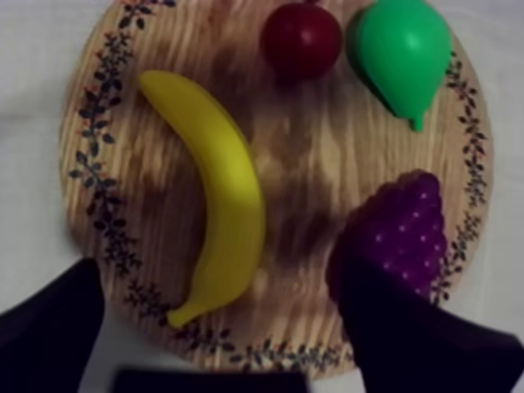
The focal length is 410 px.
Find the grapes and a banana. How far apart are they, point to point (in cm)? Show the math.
Grapes: pixel (403, 230), depth ≈ 21.9 cm
Banana: pixel (226, 199), depth ≈ 20.8 cm
Difference across the image ≈ 10.2 cm
Depth difference = 21.9 − 20.8 = 1.1 cm
Straight-line distance = √(difference across the image² + depth difference²) = √(10.2² + 1.1²) = 10.3 cm
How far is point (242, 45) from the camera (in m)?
0.238
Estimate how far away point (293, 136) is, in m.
0.249
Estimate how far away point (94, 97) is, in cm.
21.8
